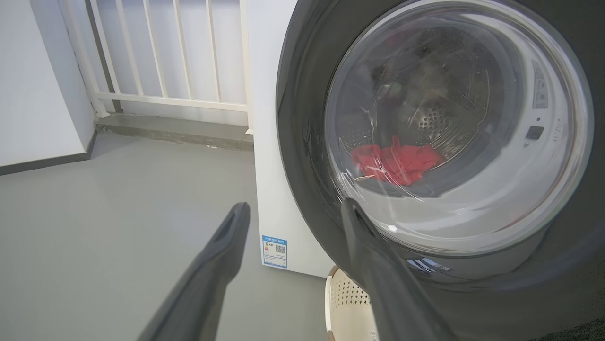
How far back from the lens is the white railing at (182, 52)? Answer: The white railing at (182, 52) appears at a camera distance of 101.1 cm.
The clothes at (397, 164) and the blue label at (275, 252): which of them is farther from the lens? Answer: Of the two, the clothes at (397, 164) and the blue label at (275, 252), the farther is the blue label.
Tell me if the blue label at (275, 252) is wider than 10 cm. Reply YES or NO. Answer: NO
